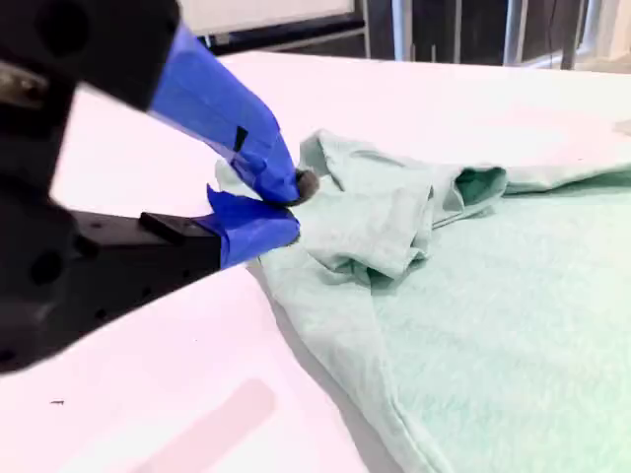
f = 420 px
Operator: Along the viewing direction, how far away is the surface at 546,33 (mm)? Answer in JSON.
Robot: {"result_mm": 1833}
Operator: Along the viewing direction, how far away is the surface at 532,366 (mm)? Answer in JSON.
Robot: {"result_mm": 139}
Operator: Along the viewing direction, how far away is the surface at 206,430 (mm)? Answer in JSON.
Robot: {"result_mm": 129}
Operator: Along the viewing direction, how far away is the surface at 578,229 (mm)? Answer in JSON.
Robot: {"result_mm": 210}
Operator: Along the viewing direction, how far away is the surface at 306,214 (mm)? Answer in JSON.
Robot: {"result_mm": 237}
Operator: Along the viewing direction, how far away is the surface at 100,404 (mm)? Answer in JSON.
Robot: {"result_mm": 142}
